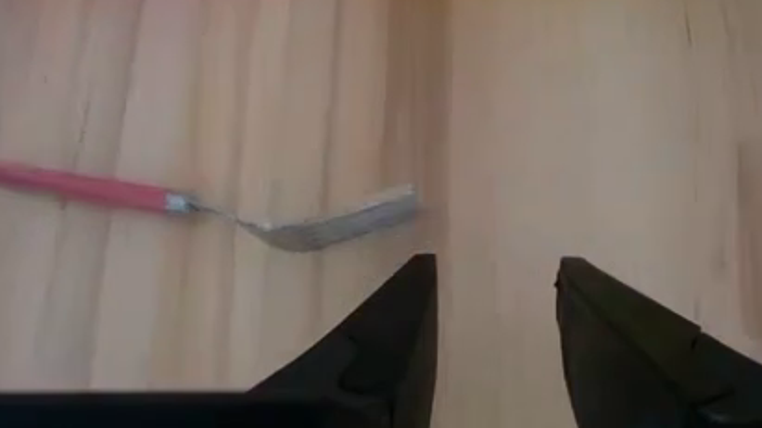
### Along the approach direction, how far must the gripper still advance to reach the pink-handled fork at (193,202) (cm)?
12.7 cm.

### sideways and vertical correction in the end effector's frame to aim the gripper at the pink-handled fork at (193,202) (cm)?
Shift 11.6 cm left and 3.3 cm down.

